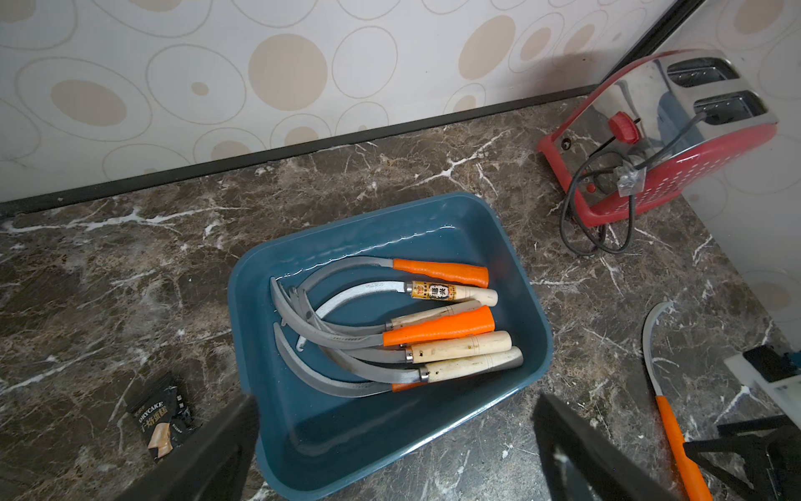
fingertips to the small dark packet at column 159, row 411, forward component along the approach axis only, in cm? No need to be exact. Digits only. 13
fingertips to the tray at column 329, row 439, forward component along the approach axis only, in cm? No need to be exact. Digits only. 13
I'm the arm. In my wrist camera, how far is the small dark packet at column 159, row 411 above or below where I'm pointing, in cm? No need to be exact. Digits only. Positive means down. 19
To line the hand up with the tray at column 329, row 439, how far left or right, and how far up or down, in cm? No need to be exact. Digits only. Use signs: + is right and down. [-8, 24]
